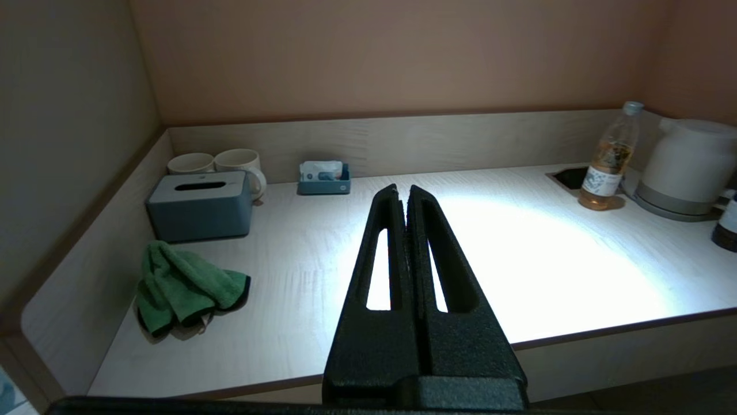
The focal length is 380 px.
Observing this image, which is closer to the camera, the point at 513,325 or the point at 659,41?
the point at 513,325

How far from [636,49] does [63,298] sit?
4.069 feet

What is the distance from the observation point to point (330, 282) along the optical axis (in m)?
0.613

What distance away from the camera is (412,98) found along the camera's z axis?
2.858ft

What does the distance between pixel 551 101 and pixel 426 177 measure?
0.381m

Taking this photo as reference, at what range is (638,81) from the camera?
98.3 centimetres

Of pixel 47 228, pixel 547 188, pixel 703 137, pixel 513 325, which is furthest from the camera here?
pixel 547 188

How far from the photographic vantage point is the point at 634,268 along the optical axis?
655 mm

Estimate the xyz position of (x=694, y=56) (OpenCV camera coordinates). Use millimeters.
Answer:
(756, -364, 871)

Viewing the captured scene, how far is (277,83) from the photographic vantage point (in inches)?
31.01

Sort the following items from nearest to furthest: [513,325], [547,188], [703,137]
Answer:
[513,325], [703,137], [547,188]

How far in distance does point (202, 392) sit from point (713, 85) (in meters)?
1.158

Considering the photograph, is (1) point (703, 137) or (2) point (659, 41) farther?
(2) point (659, 41)

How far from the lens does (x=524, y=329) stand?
53.7 centimetres

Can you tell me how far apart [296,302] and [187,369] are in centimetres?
16.7

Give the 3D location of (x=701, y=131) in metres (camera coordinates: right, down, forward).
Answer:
(0.647, -0.159, 0.728)

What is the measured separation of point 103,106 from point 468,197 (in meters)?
0.701

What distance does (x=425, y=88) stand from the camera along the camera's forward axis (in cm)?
86.4

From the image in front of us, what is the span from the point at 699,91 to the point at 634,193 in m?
0.279

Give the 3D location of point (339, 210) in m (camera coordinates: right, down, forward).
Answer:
(-0.065, -0.004, 0.798)

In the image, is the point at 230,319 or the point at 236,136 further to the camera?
the point at 236,136

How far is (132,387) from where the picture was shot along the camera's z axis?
1.480 ft

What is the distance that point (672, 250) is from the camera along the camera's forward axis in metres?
0.703
